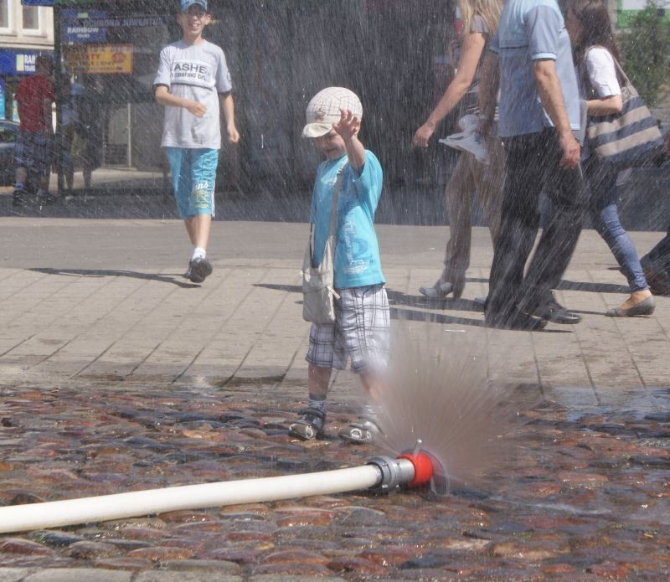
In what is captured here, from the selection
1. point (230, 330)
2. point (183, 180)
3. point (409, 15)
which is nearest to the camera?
point (230, 330)

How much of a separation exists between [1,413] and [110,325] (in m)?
3.42

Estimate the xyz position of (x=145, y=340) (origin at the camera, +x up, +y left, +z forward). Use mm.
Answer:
(-276, 1059, 11013)

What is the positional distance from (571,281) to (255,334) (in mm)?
3675

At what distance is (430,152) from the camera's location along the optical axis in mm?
33312

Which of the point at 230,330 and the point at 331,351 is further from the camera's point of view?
the point at 230,330

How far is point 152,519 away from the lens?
5876 millimetres

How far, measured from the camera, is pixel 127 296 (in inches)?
525

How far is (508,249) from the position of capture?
37.2ft

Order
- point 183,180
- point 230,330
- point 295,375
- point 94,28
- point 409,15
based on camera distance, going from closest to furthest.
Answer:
point 295,375, point 230,330, point 183,180, point 94,28, point 409,15

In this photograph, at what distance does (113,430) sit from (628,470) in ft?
6.86

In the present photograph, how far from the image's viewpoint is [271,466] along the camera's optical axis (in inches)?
276

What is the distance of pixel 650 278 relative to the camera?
13.6 meters

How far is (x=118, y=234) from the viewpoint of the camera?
20.0 metres

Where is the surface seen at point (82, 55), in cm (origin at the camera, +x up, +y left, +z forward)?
(318, 341, 2666)

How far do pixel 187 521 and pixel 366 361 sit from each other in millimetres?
1878

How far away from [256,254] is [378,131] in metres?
16.8

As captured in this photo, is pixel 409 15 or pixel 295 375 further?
pixel 409 15

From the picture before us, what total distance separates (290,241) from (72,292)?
555 cm

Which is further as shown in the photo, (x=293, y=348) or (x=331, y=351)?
(x=293, y=348)

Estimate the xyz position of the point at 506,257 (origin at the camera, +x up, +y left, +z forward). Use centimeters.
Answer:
(19, -98, 1133)

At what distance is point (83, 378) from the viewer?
9610mm

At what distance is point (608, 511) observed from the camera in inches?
245
